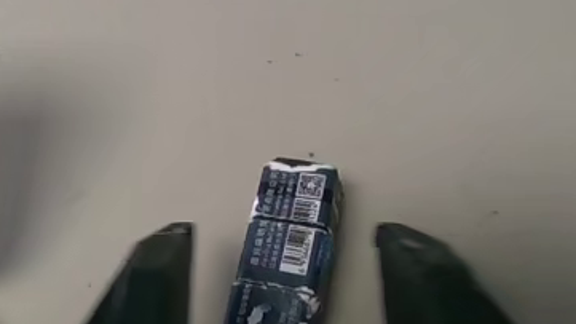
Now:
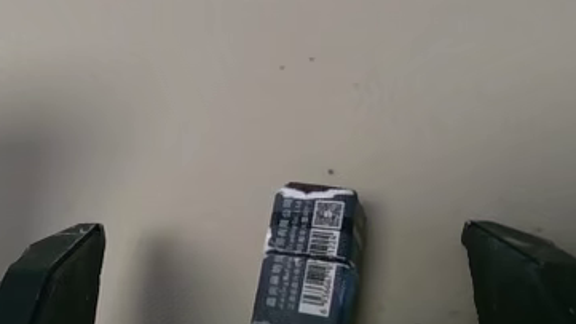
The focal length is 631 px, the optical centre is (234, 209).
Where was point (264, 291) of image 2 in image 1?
[248, 251]
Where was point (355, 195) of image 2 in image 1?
[335, 170]
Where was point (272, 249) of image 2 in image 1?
[258, 215]
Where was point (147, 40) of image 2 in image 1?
[147, 30]
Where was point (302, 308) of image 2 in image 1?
[282, 267]
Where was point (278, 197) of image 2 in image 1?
[266, 169]
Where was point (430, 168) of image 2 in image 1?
[402, 154]
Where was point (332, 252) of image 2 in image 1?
[313, 219]
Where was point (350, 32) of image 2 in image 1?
[335, 32]
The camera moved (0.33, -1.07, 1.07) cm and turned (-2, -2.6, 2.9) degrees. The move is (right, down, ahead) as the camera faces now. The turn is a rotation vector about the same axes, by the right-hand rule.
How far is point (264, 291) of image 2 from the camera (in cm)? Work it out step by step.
Same point in image 1: (248, 251)
Lens distortion: small
With the camera's turn undone = (248, 251) rotated by (2, 2.6, -2.9) degrees = (278, 228)
Shift in y = 228 − 291 = -63 px
Pixels from centre = 228 − 209 = 19 px
Depth = (focal length × move down − pixels from centre × move ahead) / shift = (631 × (-1.07) − 19 × 1.07) / (-63) = (-675.17 − 20.33) / (-63) = -695.5 / (-63) = 11.0 cm
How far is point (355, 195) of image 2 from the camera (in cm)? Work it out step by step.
Same point in image 1: (335, 170)
Lens distortion: small
With the camera's turn undone = (335, 170) rotated by (2, 2.6, -2.9) degrees = (362, 142)
Shift in y = 142 − 195 = -53 px
Pixels from centre = 142 − 209 = -67 px
Depth = (focal length × move down − pixels from centre × move ahead) / shift = (631 × (-1.07) − (-67) × 1.07) / (-53) = (-675.17 − (-71.69)) / (-53) = -603.48 / (-53) = 11.4 cm
